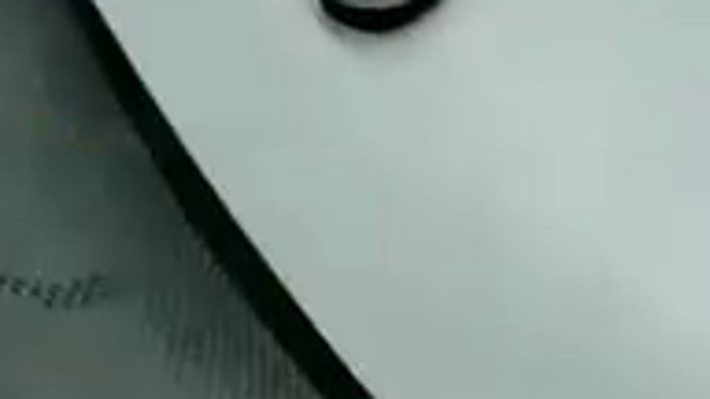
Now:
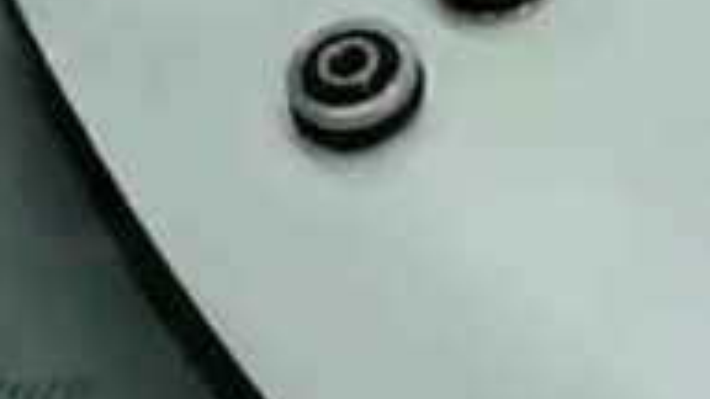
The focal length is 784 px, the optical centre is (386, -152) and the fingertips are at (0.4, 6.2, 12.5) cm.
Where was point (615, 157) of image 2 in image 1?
[653, 41]
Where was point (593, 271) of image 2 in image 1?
[630, 164]
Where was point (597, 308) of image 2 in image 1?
[633, 204]
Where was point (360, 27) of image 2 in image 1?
out of view
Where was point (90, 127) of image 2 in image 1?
[111, 22]
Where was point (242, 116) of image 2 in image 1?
out of view
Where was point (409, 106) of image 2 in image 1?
out of view
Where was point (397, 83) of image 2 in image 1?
out of view
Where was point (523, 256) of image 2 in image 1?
[558, 146]
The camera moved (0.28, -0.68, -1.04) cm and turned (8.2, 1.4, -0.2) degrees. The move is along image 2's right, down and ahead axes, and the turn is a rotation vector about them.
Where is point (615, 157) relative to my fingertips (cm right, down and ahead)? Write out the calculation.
In image 1: (653, 41)
Lens distortion: too large to triangulate
Depth ≈ 20.9 cm
Right of the camera ≈ 6.7 cm
Down from the camera ≈ 9.0 cm
From the fingertips = (right, down, depth) - fingertips = (6.7, 9.0, 20.9) - (0.4, 6.2, 12.5) = (6.3, 2.8, 8.4) cm
Between the fingers? no
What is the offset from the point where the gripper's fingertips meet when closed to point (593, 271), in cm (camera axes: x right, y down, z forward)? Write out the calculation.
In image 1: (630, 164)
Lens distortion: too large to triangulate
Depth ≈ 18.2 cm
Right of the camera ≈ 5.5 cm
Down from the camera ≈ 11.3 cm
From the fingertips = (right, down, depth) - fingertips = (5.5, 11.3, 18.2) - (0.4, 6.2, 12.5) = (5.1, 5.1, 5.7) cm
Between the fingers? no
